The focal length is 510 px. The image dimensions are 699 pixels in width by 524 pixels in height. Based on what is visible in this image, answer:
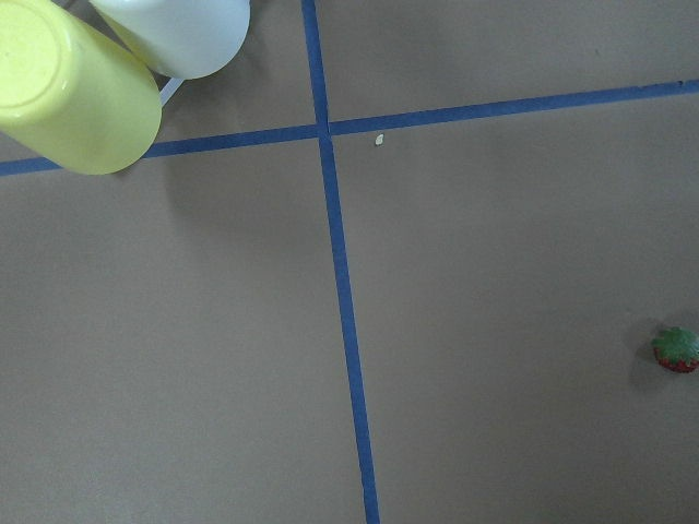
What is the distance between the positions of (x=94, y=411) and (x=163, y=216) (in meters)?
0.15

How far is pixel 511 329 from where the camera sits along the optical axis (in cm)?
37.1

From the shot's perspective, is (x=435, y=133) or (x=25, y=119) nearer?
(x=25, y=119)

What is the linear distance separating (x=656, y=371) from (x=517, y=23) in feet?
0.90

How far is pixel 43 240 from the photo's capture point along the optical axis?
1.183ft

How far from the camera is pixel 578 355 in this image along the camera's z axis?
1.224ft

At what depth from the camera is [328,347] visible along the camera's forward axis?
36.8 centimetres

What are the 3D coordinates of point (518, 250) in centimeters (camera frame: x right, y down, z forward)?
(12.2, -1.0, 37.0)

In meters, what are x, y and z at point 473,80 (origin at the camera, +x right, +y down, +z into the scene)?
(0.089, -0.133, 0.366)

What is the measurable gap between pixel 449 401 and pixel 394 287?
92mm

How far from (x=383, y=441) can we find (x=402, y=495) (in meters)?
0.04

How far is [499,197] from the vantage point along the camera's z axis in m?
0.37

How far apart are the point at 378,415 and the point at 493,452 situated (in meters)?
0.09

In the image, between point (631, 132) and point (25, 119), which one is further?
point (631, 132)

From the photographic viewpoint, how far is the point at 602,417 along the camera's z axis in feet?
1.23

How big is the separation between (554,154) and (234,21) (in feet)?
0.78

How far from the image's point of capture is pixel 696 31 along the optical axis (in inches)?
14.53

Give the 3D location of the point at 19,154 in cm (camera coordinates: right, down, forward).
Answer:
(-23.4, -7.8, 35.8)

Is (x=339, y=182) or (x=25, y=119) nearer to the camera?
(x=25, y=119)

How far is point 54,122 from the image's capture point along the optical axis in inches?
8.51

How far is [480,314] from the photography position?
1.216 ft
